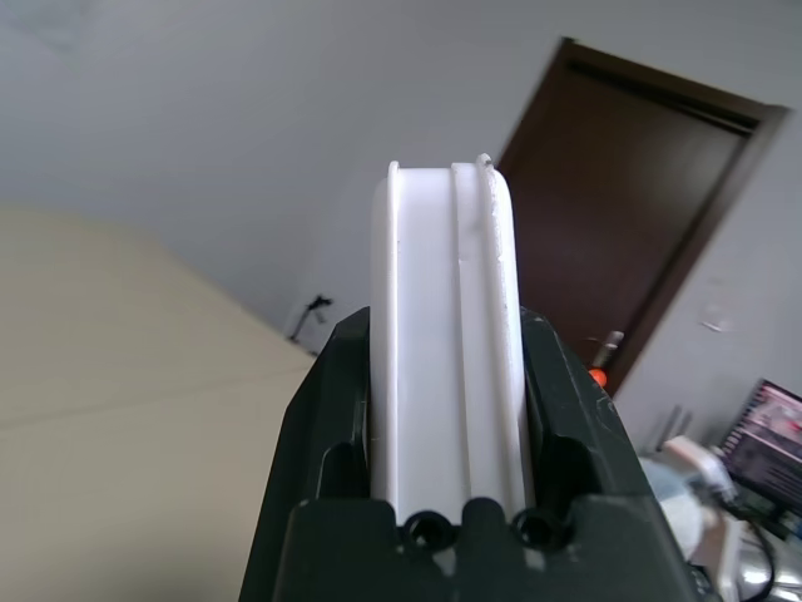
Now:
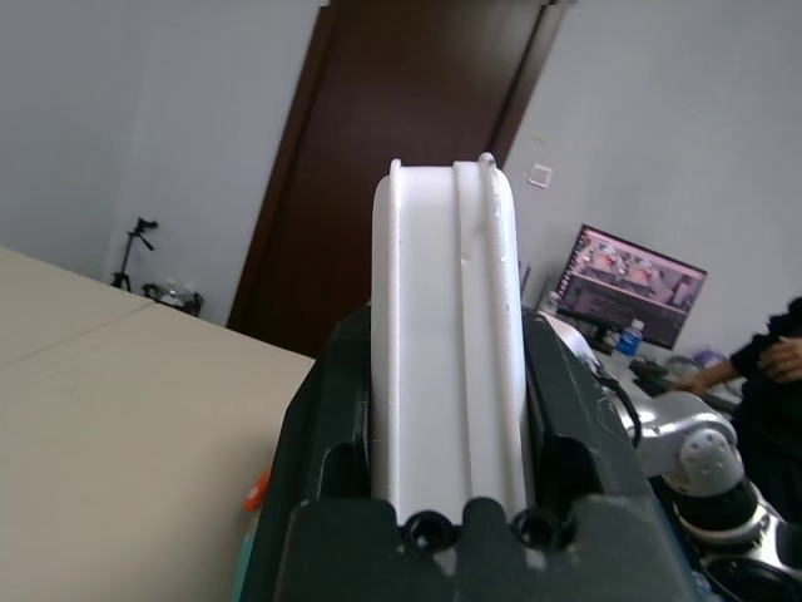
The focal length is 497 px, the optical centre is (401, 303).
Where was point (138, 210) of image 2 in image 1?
[319, 287]
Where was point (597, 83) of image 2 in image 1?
[796, 232]
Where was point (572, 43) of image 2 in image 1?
[768, 190]
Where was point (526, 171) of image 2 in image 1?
[699, 311]
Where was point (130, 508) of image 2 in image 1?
hidden
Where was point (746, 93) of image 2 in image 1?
out of view
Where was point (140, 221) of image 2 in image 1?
[319, 297]
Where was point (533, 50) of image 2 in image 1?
[721, 194]
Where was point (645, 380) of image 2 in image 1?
out of view
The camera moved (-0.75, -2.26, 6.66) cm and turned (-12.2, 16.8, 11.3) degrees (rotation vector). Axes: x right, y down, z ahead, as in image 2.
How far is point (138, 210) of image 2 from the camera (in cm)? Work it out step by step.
Match in image 1: (319, 287)
Lens distortion: small
Corrected for the turn = (319, 287) rotated by (12.2, -16.8, -11.3) degrees = (139, 206)
Parallax in y = 206 − 210 = -4 px, too small to triangulate
Estimated depth ≈ 219.0 cm
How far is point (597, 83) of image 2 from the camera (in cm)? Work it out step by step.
Match in image 1: (796, 232)
Lens distortion: small
Corrected for the turn = (796, 232) rotated by (12.2, -16.8, -11.3) degrees = (588, 83)
Parallax in x = 588 − 597 = -9 px, too small to triangulate
Estimated depth ≈ 206.4 cm
